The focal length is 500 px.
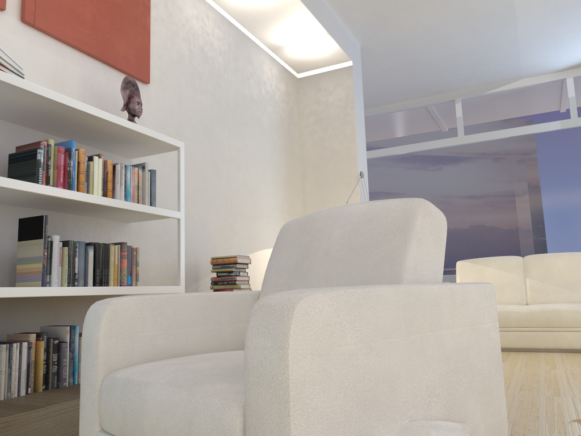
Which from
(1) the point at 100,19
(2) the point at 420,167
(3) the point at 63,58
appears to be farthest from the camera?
(2) the point at 420,167

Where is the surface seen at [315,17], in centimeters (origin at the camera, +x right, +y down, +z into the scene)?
(25, -198, 497)

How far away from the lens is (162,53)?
390cm

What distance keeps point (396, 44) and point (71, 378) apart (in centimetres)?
541

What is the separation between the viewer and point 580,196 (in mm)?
6996

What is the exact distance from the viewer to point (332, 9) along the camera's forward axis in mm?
5453

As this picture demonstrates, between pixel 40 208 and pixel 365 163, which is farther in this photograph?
pixel 365 163

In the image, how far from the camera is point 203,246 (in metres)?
4.14

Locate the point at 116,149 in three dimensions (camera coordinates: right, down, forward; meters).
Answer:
(-1.12, -0.44, 3.24)

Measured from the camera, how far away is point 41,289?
2.25 m

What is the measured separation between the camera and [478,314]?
4.43 ft

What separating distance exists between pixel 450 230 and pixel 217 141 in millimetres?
9887

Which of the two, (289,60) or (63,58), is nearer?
(63,58)

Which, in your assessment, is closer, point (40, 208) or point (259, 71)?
point (40, 208)

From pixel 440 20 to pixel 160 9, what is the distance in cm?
333

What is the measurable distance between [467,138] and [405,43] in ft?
7.09

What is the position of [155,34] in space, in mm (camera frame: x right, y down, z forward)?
(-1032, -1400, 3839)

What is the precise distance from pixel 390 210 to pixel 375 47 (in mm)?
5299

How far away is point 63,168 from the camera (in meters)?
2.50

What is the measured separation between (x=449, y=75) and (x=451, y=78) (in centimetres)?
14

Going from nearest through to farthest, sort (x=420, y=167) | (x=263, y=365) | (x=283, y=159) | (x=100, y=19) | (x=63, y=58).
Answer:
(x=263, y=365), (x=63, y=58), (x=100, y=19), (x=283, y=159), (x=420, y=167)

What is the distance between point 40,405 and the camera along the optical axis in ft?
6.47

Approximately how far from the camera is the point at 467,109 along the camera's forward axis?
8.45m
